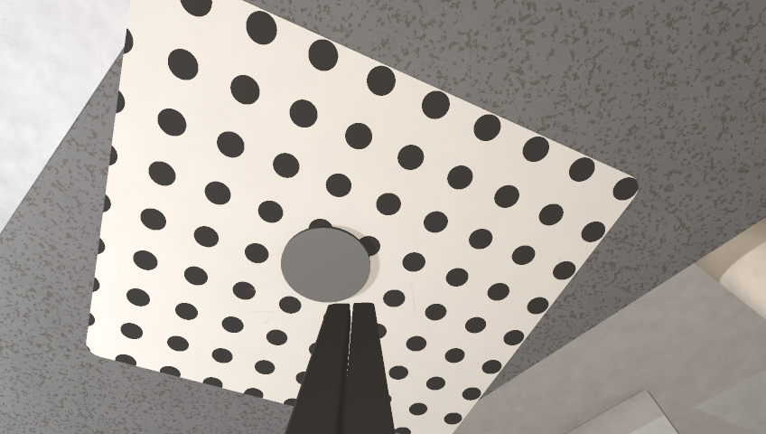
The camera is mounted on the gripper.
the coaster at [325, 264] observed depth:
38.9 cm
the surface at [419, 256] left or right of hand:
right
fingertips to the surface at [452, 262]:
28.5 cm
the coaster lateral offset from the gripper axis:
left 4.2 cm
